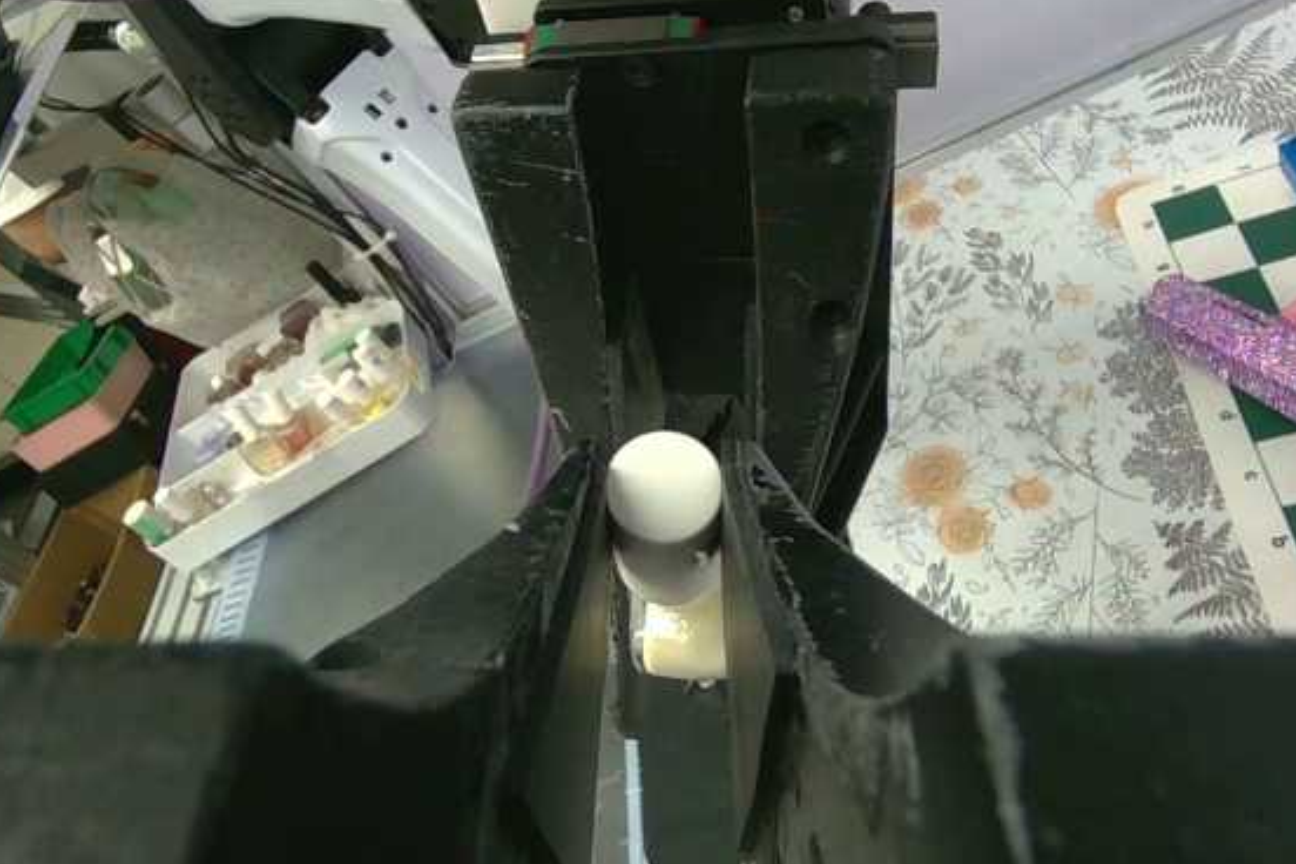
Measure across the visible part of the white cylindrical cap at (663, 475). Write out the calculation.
True span ≈ 1.4 cm
Endpoints: (663, 433), (663, 543)
Apparent span = 543 - 433 = 110 px
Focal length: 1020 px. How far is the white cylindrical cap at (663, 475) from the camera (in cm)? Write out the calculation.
Distance from the camera = focal length × true span / apparent span = 1020 × 1.4 / 110 = 13.0 cm
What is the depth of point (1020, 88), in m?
0.796
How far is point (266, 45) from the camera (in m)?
0.467
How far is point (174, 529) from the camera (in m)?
0.838
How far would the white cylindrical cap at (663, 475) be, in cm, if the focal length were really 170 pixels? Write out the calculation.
Distance from the camera = focal length × true span / apparent span = 170 × 1.4 / 110 = 2.2 cm
